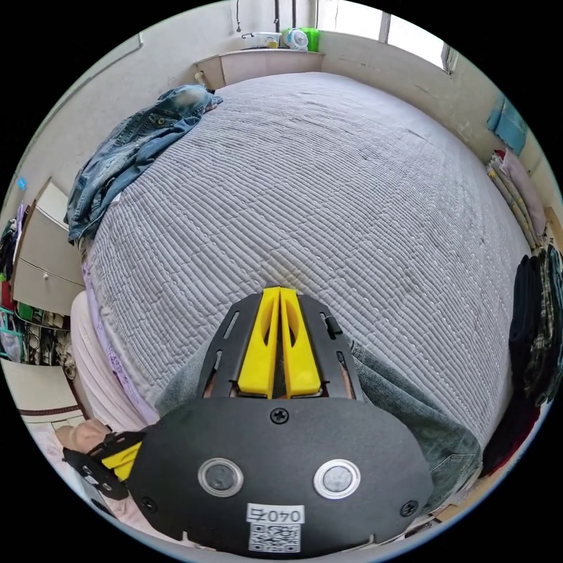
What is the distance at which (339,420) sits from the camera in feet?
0.14

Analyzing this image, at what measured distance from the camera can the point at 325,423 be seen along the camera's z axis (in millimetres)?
41

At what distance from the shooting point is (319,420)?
0.04m
